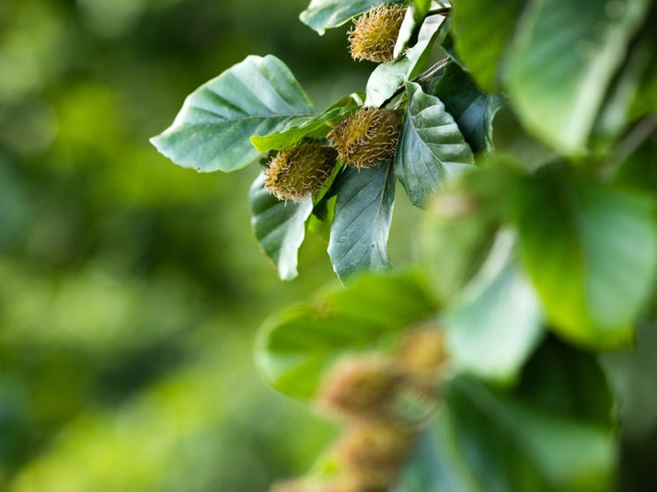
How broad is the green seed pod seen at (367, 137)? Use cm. roughly 1.7 cm
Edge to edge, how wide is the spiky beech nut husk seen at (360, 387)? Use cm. roughly 1.8 cm
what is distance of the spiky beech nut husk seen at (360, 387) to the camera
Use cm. roughly 41.0 cm
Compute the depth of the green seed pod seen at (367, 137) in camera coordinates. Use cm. roughly 44.4 cm
